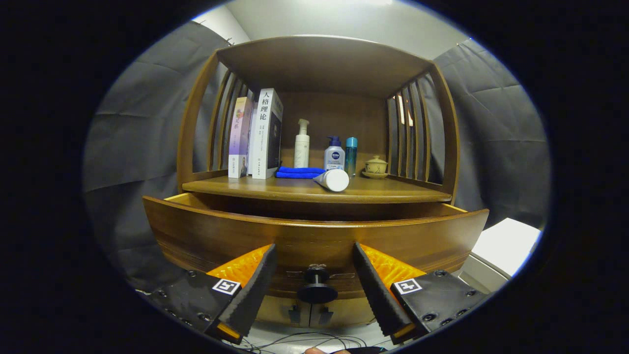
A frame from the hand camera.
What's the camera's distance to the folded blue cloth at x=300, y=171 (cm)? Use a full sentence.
The folded blue cloth at x=300, y=171 sits 40.9 centimeters from the camera.
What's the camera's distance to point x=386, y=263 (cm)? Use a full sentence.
Point x=386, y=263 sits 10.0 centimeters from the camera.
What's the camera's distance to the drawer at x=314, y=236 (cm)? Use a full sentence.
The drawer at x=314, y=236 sits 13.9 centimeters from the camera.
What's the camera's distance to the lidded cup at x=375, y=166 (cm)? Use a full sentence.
The lidded cup at x=375, y=166 sits 47.8 centimeters from the camera.
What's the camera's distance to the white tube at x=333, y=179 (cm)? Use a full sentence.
The white tube at x=333, y=179 sits 24.8 centimeters from the camera.
